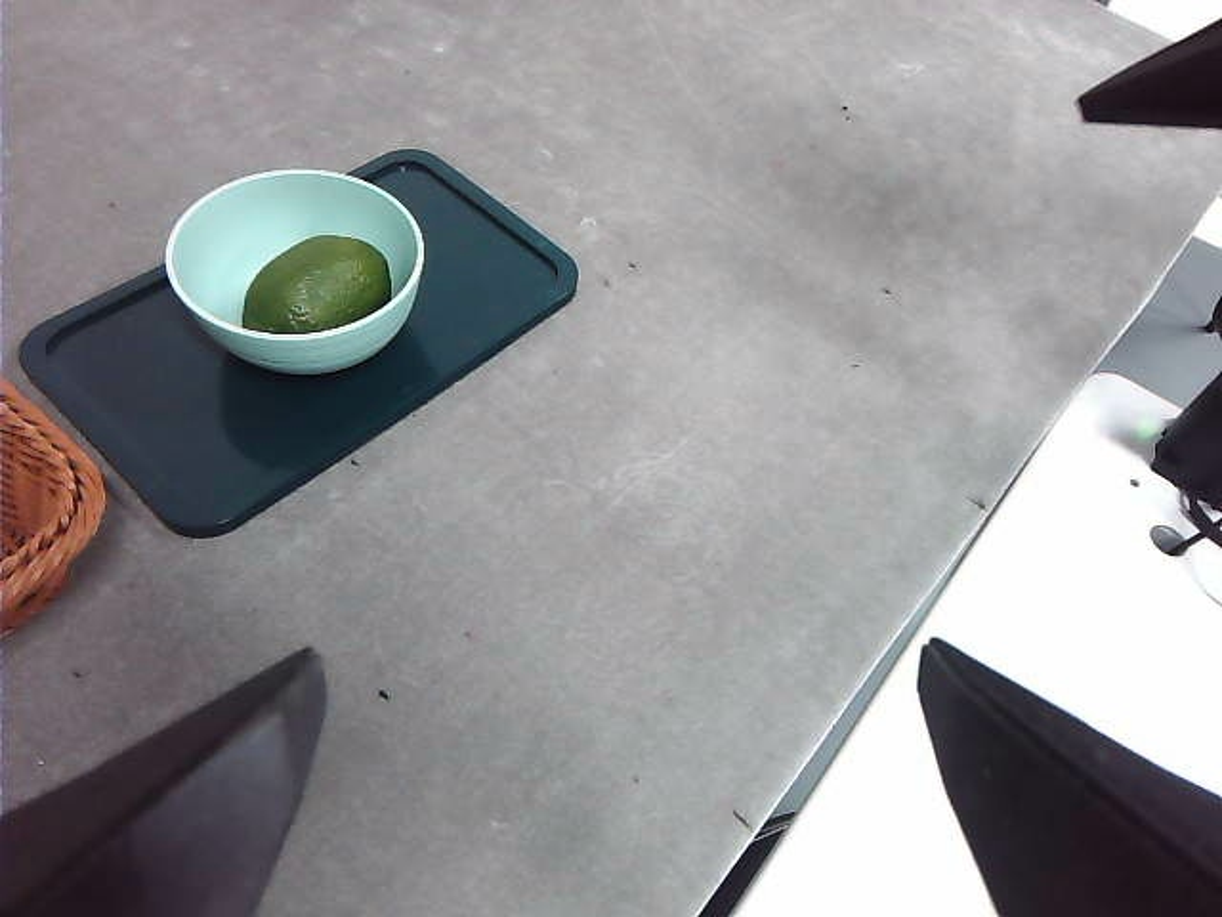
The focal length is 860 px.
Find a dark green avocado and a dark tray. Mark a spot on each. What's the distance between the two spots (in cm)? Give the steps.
Dark green avocado: at (319, 283), depth ≈ 43.2 cm
Dark tray: at (203, 432), depth ≈ 43.3 cm
Offset in the image plane ≈ 9.4 cm
Depth offset = 43.3 - 43.2 = 0.1 cm
Total distance = √(offset in the image plane² + depth offset²) = √(9.4² + 0.1²) = 9.4 cm
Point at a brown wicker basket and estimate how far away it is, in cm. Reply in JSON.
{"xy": [39, 509], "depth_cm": 36.8}
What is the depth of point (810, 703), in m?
0.396
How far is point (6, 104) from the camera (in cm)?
55.8
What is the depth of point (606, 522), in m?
0.437
